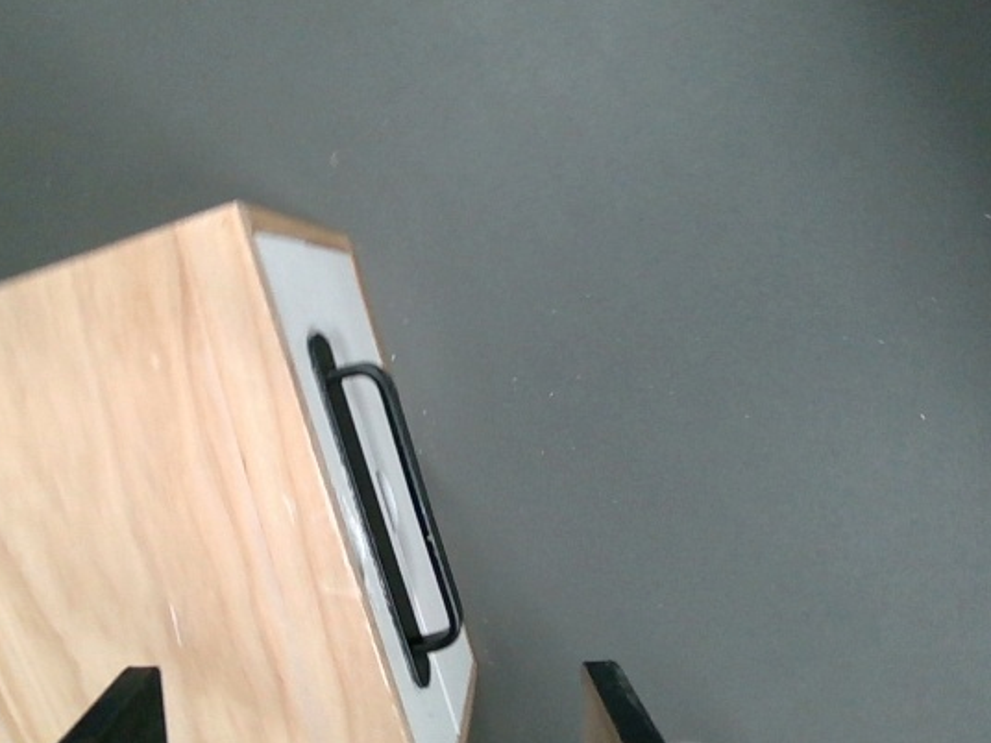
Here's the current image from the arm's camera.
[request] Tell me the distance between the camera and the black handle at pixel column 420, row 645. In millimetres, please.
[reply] 397
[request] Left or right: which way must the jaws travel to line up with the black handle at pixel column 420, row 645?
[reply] right
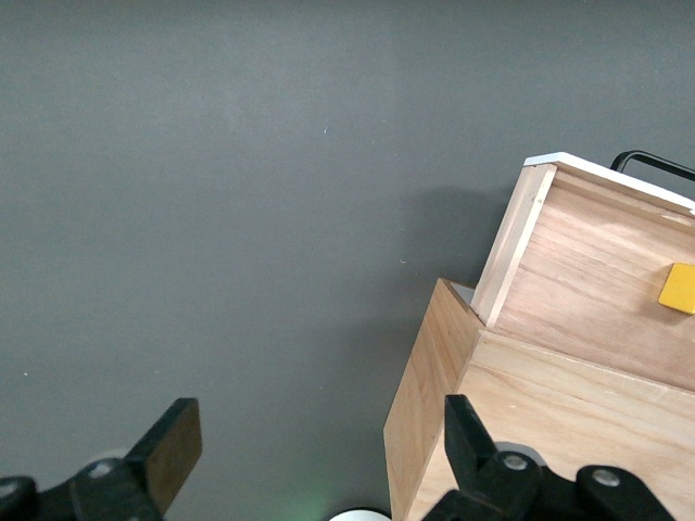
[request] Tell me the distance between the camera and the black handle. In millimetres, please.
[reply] 430
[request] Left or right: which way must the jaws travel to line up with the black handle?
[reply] right
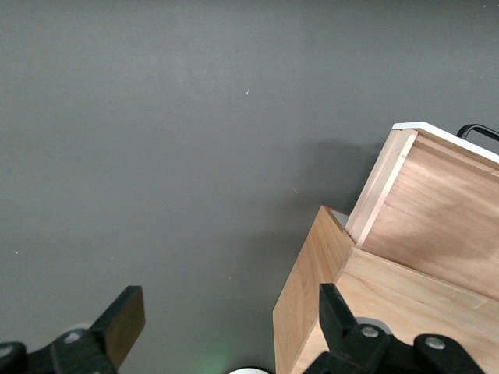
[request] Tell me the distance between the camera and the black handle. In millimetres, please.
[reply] 418
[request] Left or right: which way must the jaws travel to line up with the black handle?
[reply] right
